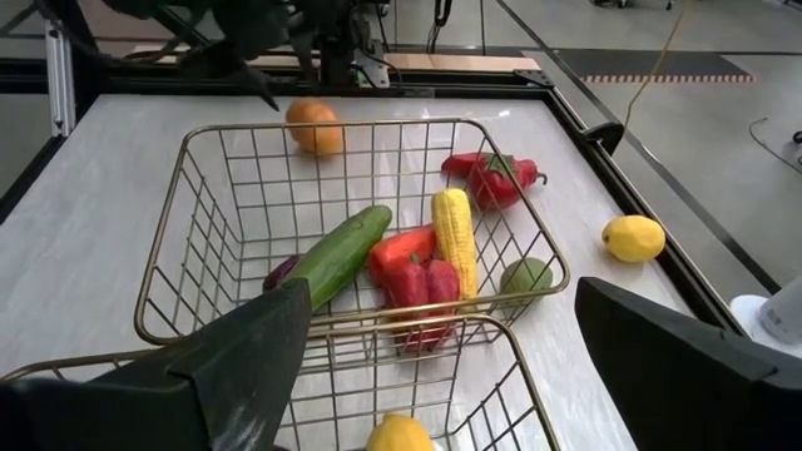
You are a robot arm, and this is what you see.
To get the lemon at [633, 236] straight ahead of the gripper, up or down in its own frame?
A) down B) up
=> A) down
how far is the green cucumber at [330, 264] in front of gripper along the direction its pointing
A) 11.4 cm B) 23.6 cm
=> B) 23.6 cm
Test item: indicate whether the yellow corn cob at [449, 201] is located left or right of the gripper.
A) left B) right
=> B) right
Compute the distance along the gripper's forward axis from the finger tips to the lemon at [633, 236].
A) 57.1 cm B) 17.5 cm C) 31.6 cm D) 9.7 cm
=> C) 31.6 cm
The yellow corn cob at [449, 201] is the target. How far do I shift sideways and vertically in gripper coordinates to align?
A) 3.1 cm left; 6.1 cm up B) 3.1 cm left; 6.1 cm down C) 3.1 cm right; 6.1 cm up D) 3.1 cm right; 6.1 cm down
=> D) 3.1 cm right; 6.1 cm down
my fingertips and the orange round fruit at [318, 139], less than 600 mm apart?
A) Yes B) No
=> A) Yes
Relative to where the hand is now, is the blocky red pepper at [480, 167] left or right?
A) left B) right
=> B) right
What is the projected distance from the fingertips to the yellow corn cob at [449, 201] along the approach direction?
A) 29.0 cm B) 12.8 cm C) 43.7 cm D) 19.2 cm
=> A) 29.0 cm
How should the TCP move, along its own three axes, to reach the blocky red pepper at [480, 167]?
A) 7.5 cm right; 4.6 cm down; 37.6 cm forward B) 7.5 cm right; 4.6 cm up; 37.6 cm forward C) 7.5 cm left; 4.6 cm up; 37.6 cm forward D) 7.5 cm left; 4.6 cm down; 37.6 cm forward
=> A) 7.5 cm right; 4.6 cm down; 37.6 cm forward
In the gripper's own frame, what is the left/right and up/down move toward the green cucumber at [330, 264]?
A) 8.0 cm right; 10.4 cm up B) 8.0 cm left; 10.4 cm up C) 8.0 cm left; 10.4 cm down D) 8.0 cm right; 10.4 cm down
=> C) 8.0 cm left; 10.4 cm down
